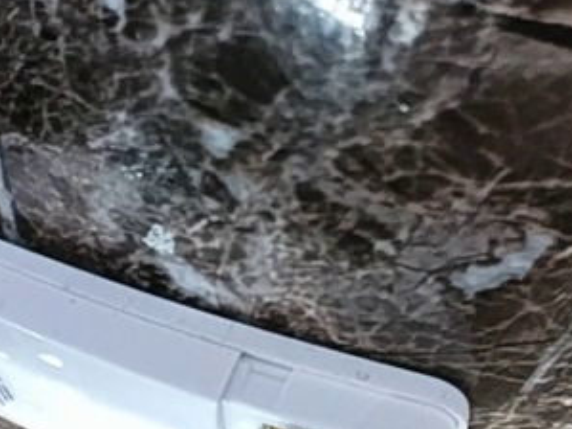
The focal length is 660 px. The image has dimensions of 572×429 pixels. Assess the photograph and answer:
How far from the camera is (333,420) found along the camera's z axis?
0.093 meters

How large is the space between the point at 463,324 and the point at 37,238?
72mm

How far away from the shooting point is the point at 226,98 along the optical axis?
74 millimetres

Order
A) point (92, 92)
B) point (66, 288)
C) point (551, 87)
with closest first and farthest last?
point (551, 87) < point (92, 92) < point (66, 288)

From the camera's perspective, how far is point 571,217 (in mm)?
68

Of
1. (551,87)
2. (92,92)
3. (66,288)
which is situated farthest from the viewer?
(66,288)

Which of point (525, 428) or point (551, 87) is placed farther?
point (525, 428)

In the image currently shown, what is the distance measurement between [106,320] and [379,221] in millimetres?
46

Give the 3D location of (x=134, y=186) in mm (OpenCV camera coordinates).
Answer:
(-21, -4, 90)

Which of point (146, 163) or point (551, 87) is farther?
point (146, 163)

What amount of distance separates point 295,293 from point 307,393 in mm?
15

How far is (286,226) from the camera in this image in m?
0.085

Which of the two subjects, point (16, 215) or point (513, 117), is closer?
point (513, 117)

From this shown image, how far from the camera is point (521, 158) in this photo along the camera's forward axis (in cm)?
6.5

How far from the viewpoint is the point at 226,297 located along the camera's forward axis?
0.100m

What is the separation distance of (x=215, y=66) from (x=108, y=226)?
0.039 m

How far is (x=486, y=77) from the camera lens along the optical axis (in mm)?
61

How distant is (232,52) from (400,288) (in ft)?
0.125

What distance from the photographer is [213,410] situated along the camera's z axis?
0.094 metres

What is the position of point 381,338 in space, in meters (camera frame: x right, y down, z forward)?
(0.014, 0.018, 0.094)

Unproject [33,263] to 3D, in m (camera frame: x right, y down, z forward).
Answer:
(-0.042, 0.009, 0.103)

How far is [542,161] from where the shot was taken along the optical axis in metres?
0.065

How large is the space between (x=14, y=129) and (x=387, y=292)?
59 mm
